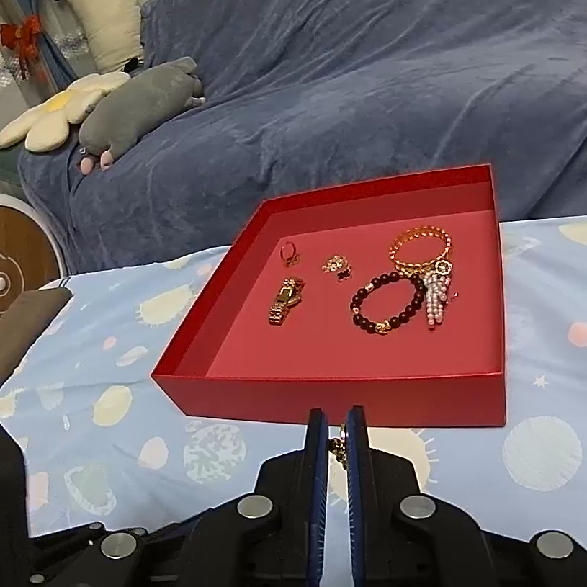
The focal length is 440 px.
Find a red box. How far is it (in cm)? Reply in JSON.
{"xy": [229, 365], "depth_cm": 35.6}
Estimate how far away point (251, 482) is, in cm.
26.5
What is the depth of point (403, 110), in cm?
75.1
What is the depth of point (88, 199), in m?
1.08
